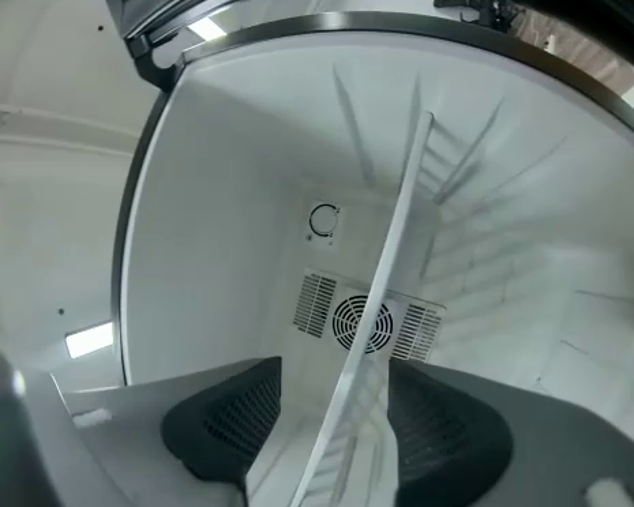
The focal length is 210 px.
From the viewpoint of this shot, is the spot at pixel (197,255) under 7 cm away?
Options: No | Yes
No
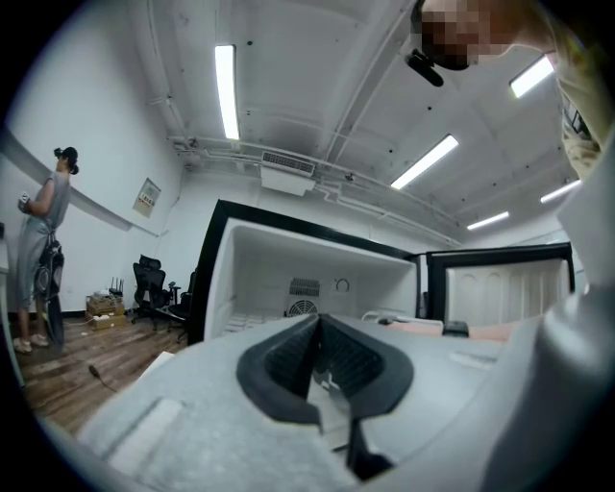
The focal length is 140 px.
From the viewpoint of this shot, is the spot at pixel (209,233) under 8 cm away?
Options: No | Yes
No
